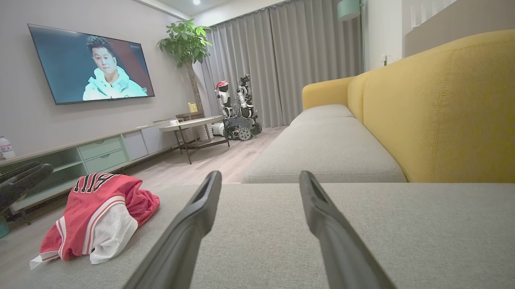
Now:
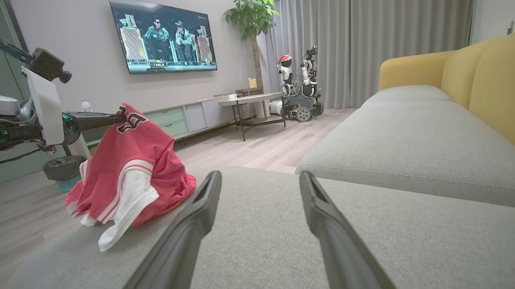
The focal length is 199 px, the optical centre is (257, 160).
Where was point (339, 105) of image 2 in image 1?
[274, 124]
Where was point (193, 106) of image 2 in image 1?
[132, 134]
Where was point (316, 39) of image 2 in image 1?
[248, 67]
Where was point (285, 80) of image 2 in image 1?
[224, 104]
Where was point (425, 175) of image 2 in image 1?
[326, 172]
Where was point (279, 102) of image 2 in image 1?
[221, 124]
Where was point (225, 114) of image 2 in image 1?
[167, 140]
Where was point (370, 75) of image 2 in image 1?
[296, 97]
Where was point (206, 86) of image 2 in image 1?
[144, 113]
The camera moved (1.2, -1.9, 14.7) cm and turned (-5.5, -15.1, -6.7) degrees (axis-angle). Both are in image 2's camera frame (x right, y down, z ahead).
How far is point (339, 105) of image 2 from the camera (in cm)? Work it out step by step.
Match in image 1: (274, 124)
Lens distortion: small
Without the rotation = (274, 124) rotated by (5.5, 15.1, 6.7) degrees = (336, 107)
Shift in x = 336 - 339 = -3 px, too small to triangulate
Depth ≈ 349.8 cm
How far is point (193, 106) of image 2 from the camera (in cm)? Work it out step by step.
Match in image 1: (132, 134)
Lens distortion: small
Without the rotation = (132, 134) rotated by (5.5, 15.1, 6.7) degrees = (199, 108)
Shift in x = 199 - 193 = 6 px, too small to triangulate
Depth ≈ 233.6 cm
